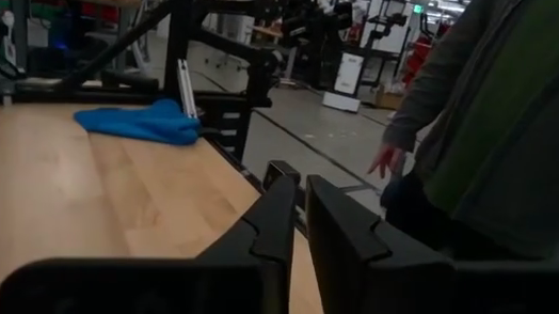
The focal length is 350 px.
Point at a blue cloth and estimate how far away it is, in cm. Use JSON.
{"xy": [157, 124], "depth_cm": 62.0}
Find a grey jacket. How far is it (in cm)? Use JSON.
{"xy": [539, 186], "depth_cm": 57.0}
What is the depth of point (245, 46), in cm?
93.6
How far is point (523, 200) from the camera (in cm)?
58.6
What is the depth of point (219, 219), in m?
0.420
